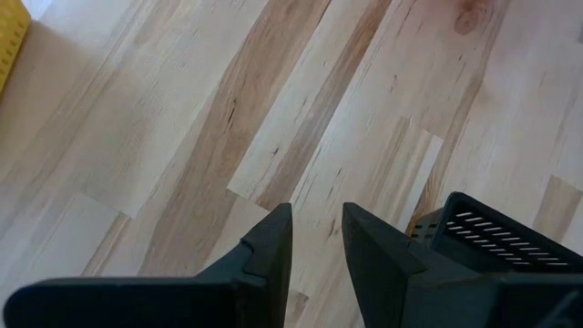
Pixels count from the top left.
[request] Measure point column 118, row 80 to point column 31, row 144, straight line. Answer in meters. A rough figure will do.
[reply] 0.07 meters
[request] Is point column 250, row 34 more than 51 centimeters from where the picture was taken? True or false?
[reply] false
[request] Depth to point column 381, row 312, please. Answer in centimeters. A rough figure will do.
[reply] 7 centimeters
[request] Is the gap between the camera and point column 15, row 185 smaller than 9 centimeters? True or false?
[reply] false
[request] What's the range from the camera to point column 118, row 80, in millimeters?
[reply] 211 millimeters
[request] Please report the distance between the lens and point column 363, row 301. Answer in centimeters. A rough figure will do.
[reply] 8 centimeters
